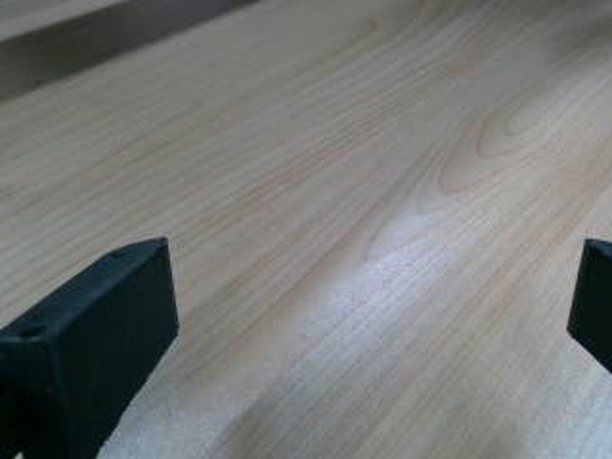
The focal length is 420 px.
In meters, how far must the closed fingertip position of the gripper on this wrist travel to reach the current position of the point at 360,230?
0.04

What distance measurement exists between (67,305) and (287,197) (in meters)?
0.11

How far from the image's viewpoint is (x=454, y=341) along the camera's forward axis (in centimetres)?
12.5

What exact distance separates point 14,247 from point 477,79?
0.23 m

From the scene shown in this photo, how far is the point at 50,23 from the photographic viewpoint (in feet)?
1.00

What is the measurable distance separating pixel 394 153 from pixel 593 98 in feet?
0.38

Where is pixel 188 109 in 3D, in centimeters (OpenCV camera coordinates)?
(-6.0, -6.2, 21.9)

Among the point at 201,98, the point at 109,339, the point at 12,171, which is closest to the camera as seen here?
the point at 109,339

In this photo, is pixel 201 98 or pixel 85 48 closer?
pixel 201 98

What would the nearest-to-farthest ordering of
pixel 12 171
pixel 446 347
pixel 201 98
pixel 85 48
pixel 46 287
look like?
pixel 446 347
pixel 46 287
pixel 12 171
pixel 201 98
pixel 85 48

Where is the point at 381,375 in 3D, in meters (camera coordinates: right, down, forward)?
(0.022, 0.043, 0.120)

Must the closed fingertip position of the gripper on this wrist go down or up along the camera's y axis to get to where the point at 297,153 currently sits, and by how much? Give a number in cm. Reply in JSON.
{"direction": "up", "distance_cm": 4.2}

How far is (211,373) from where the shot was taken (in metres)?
0.12

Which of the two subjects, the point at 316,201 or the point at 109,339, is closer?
the point at 109,339

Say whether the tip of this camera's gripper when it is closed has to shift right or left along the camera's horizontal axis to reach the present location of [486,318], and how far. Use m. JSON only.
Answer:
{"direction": "right", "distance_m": 0.042}

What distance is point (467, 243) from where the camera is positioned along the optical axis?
14.9 centimetres

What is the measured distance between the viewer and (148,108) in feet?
0.73

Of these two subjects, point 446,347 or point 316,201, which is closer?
point 446,347

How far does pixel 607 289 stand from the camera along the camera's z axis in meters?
0.08

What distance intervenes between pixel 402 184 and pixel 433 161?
0.02 m

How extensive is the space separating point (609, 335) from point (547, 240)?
0.08 metres

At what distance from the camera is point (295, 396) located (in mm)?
118

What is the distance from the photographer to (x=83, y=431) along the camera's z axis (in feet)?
0.21

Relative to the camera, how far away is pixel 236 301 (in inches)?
5.53

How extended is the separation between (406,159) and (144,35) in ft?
0.68

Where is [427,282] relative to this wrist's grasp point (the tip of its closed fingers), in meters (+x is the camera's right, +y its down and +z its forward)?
(0.026, 0.010, 0.027)

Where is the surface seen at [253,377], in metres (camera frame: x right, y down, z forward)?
(-0.015, 0.043, 0.123)
